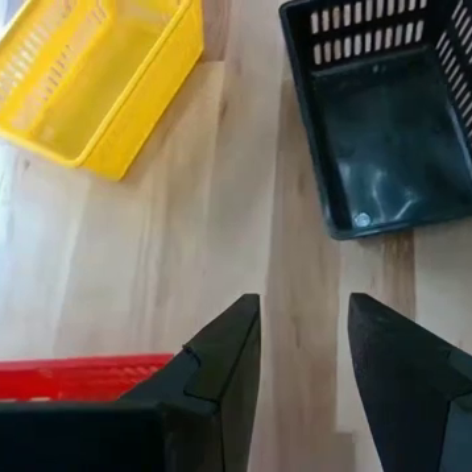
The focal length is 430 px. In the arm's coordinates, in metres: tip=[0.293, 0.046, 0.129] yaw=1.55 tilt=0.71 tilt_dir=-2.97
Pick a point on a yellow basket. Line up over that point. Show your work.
Yellow basket: pixel (70, 91)
Going straight down, the gripper lands at: (331, 359)
Error right in the image ≈ -0.192 m
Error up in the image ≈ 0.204 m
Image right, in the arm's axes = (cos(yaw), sin(yaw)) = (cos(1.55), sin(1.55)) = (0.021, 1.000)
Image up, in the arm's axes = (-sin(yaw), cos(yaw)) = (-1.000, 0.021)
Move = error right · image right + error up · image up = -0.192 · (0.021, 1.000) + 0.204 · (-1.000, 0.021) = (-0.208, -0.188) m
Goal = tip + move = (0.293, 0.046) + (-0.208, -0.188) = (0.085, -0.142) m
Distance to move = √((-0.208)² + (-0.188)²) = 0.280 m
Already lined up (within 0.02 m)? 0.280 ≥ 0.02, so no
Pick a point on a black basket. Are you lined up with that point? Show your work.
Black basket: pixel (430, 157)
Going straight down, the gripper lands at: (331, 359)
Error right in the image ≈ 0.069 m
Error up in the image ≈ 0.123 m
Image right, in the arm's axes = (cos(yaw), sin(yaw)) = (cos(1.55), sin(1.55)) = (0.021, 1.000)
Image up, in the arm's axes = (-sin(yaw), cos(yaw)) = (-1.000, 0.021)
Move = error right · image right + error up · image up = 0.069 · (0.021, 1.000) + 0.123 · (-1.000, 0.021) = (-0.122, 0.072) m
Goal = tip + move = (0.293, 0.046) + (-0.122, 0.072) = (0.171, 0.118) m
Distance to move = √((-0.122)² + 0.072²) = 0.142 m
Lined up (within 0.02 m)? 0.142 ≥ 0.02, so no
